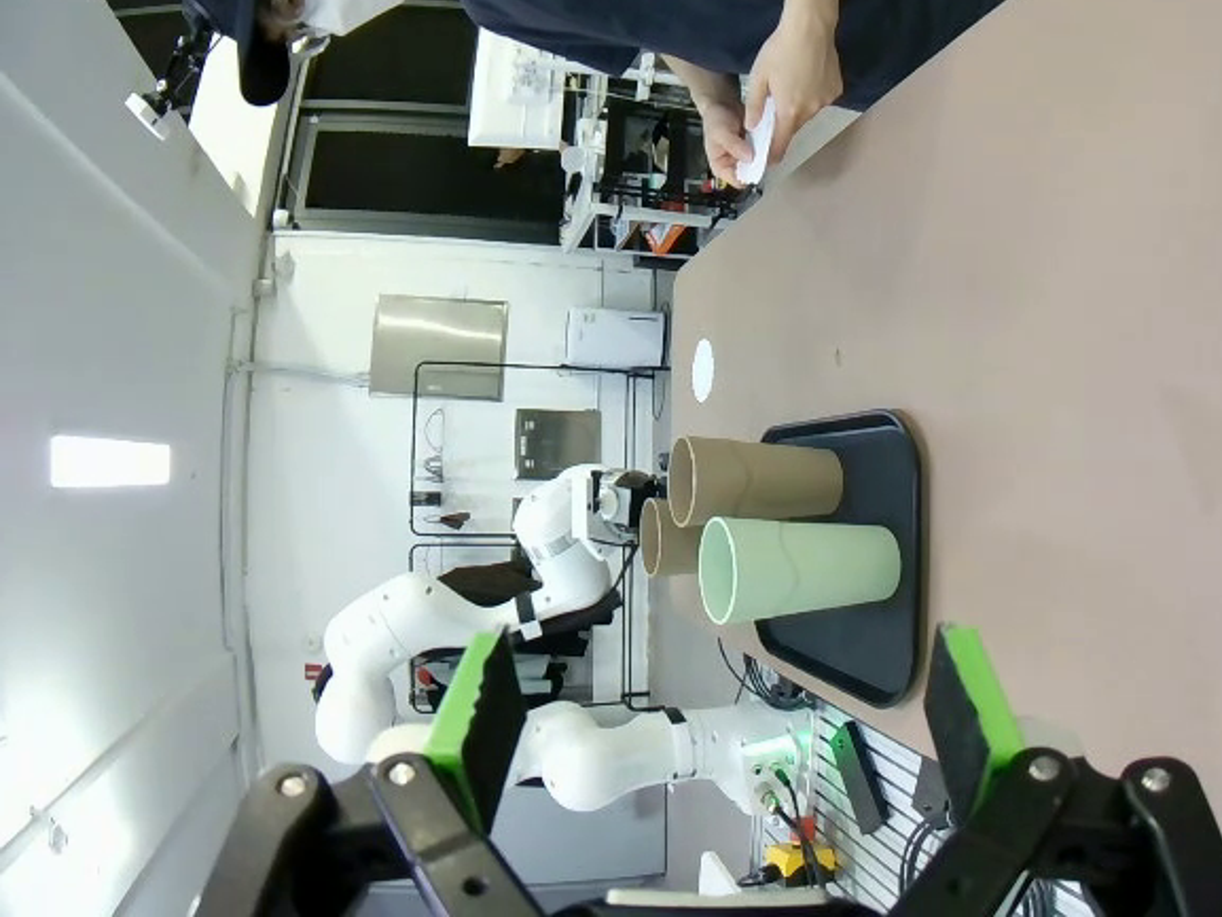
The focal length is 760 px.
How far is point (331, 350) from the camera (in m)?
4.279
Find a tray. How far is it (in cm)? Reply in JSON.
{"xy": [863, 651], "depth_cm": 68.4}
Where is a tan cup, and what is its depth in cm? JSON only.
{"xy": [716, 477], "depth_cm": 68.1}
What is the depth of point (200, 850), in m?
2.961
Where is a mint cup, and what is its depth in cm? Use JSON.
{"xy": [759, 568], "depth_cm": 58.0}
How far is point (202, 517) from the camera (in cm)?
350.2
